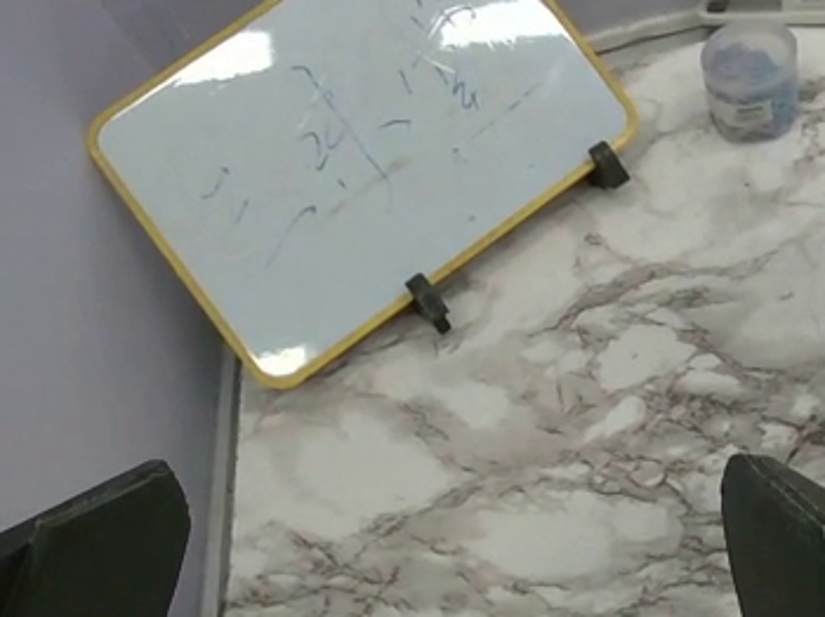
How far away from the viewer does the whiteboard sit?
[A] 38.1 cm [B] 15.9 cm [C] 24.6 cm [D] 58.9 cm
[D]

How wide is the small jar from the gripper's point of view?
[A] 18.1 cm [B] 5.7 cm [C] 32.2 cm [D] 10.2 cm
[B]

